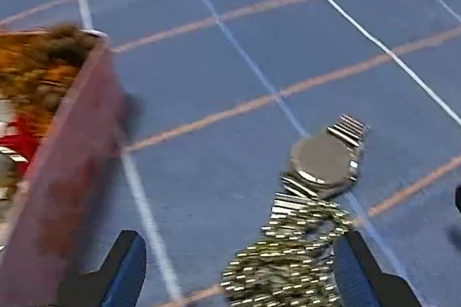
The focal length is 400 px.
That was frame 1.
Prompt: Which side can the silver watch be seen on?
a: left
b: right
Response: b

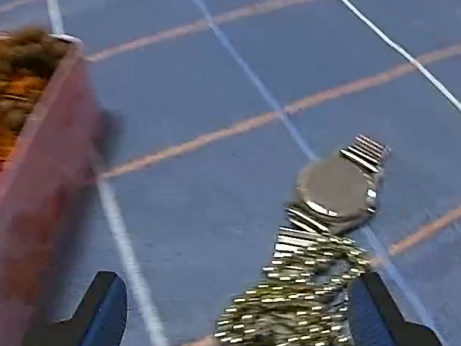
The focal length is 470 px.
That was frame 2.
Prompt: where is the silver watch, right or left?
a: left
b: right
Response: b

